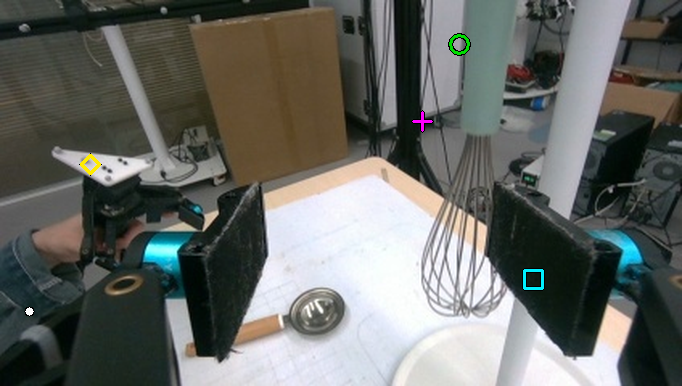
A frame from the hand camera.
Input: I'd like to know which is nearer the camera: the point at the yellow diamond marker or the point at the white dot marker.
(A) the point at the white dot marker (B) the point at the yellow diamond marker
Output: B
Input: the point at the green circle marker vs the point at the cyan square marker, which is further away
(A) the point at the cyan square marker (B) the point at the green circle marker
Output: B
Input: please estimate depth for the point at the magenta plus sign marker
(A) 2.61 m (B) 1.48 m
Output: A
